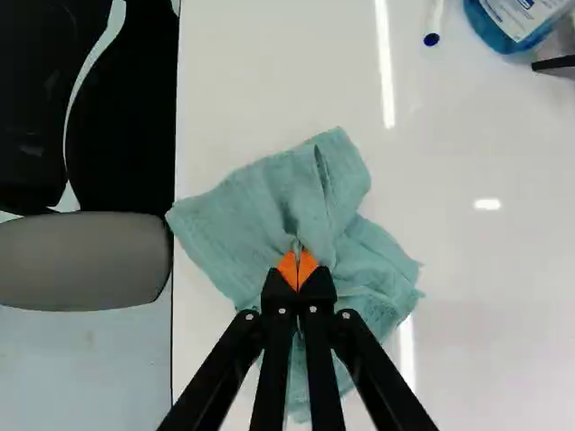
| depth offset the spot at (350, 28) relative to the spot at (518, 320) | 0.052 metres. |
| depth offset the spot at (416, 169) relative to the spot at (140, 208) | -0.217 metres. |
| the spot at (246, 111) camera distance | 0.246 metres. |
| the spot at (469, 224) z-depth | 0.220 metres. |
